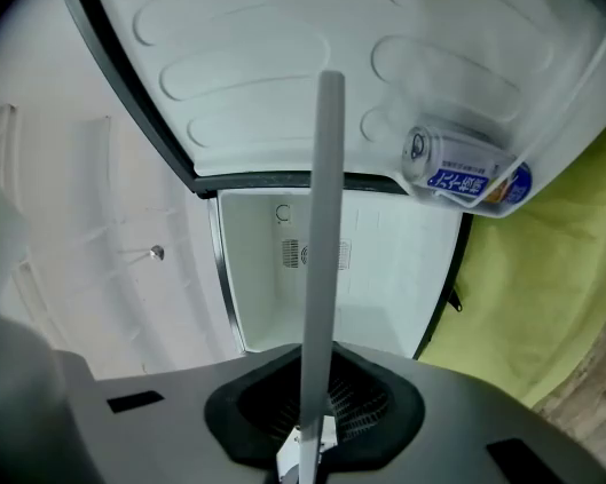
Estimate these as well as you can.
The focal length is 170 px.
Give me the range from the camera to the spot at (430, 274). Measure in millimetres.
Answer:
330
Let me check the distance from the spot at (409, 282) to the spot at (430, 274). Measure in millimetres.
Answer:
93
What is the depth value of the spot at (409, 282)? Measure in millimetres.
Answer:
415
From the camera, how far is the spot at (317, 404)? Measure in millimetres.
Answer:
58
Camera distance of the spot at (337, 148)? Measure in millimetres.
Answer:
63
Estimate the distance between the camera and the spot at (390, 223). Measure in millimetres.
Answer:
436
Estimate depth: the spot at (395, 230). Measure in millimetres.
Answer:
438
